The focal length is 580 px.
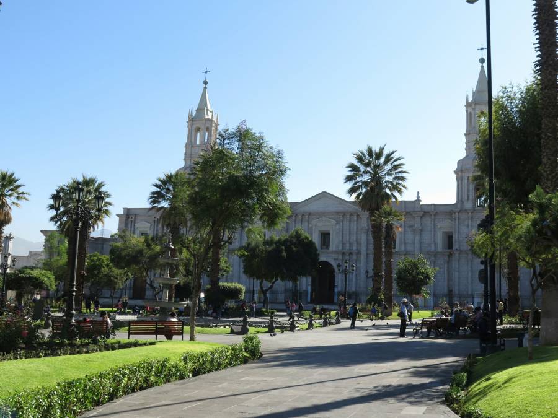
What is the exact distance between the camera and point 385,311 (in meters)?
38.7

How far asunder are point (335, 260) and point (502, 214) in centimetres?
4387

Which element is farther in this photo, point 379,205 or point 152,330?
point 379,205

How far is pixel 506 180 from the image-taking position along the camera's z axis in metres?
22.3

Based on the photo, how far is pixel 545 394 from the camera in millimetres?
7172

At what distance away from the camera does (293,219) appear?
195 ft

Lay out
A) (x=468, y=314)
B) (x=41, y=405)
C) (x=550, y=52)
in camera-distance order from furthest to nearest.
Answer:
(x=468, y=314) > (x=550, y=52) > (x=41, y=405)

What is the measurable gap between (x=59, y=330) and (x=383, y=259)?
4187 cm

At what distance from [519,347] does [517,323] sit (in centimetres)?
1591

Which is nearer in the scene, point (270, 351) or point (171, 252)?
point (270, 351)

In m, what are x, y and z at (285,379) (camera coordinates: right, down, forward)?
(0.12, 3.26, 11.05)

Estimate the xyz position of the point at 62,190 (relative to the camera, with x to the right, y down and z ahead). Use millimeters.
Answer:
(-14266, -1228, 38344)

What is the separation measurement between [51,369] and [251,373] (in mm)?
4377

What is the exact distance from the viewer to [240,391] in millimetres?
9867

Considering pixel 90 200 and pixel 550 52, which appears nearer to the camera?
pixel 550 52

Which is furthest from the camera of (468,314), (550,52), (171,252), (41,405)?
(171,252)

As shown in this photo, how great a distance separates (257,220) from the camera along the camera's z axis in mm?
23797

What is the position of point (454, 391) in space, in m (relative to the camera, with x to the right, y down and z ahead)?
(2.78, 2.89, 9.18)

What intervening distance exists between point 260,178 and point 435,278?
39.3 meters

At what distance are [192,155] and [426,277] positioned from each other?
3294 cm

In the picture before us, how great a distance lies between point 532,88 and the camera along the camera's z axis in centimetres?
2227

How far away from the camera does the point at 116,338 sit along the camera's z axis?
18.8 metres

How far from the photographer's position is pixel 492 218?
15.1 metres
